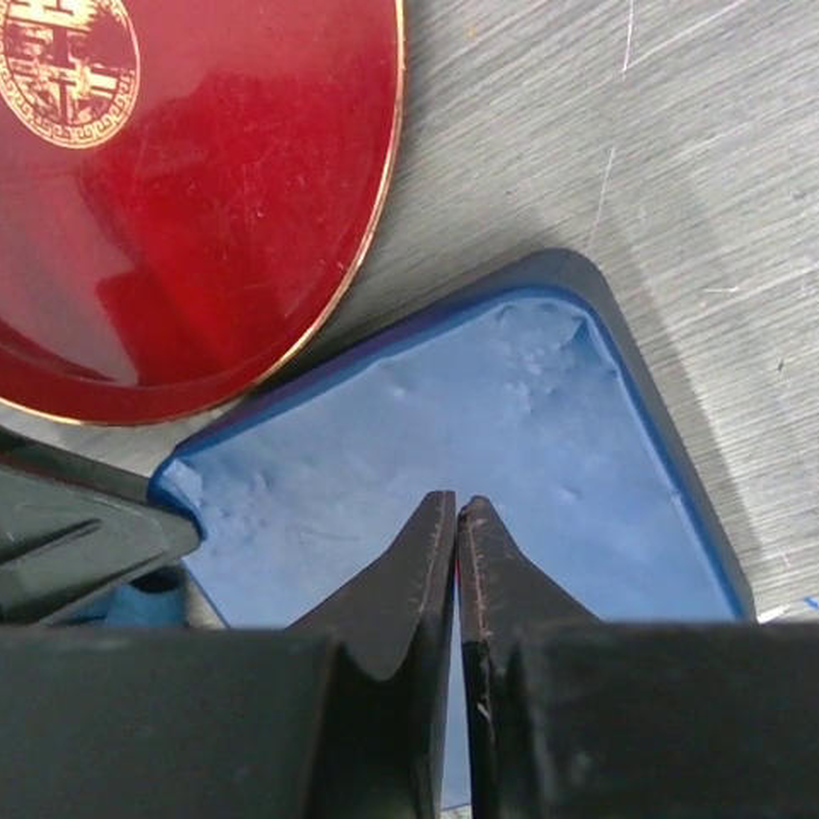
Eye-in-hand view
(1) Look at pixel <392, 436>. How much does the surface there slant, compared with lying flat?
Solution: Approximately 5 degrees
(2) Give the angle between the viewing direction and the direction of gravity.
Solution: Approximately 27 degrees
